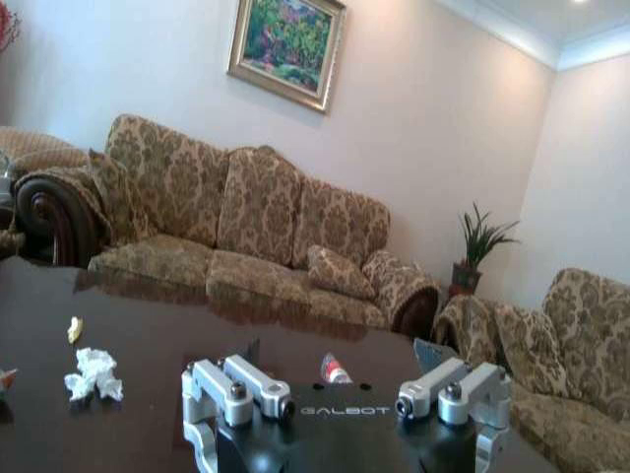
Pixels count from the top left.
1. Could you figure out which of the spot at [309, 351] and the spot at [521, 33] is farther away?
The spot at [521, 33] is deeper.
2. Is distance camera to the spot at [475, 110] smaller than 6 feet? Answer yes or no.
No.
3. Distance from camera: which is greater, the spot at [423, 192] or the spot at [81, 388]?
The more distant is the spot at [423, 192].
